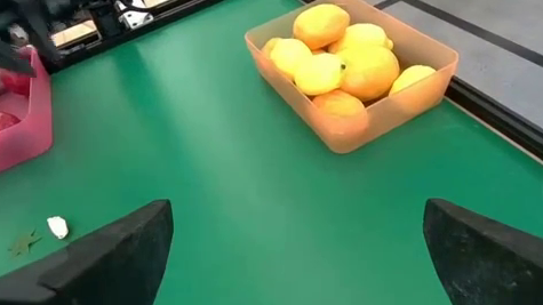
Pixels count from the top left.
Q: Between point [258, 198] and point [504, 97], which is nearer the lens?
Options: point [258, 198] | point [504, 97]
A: point [258, 198]
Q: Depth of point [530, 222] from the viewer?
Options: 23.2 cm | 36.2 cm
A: 36.2 cm
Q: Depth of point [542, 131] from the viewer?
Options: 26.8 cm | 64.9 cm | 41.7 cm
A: 41.7 cm
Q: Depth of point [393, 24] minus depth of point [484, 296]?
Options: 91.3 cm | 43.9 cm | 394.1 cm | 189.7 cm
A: 43.9 cm
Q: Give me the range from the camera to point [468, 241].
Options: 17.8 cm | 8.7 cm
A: 8.7 cm
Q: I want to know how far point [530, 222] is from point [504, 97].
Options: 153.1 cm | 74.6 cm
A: 153.1 cm
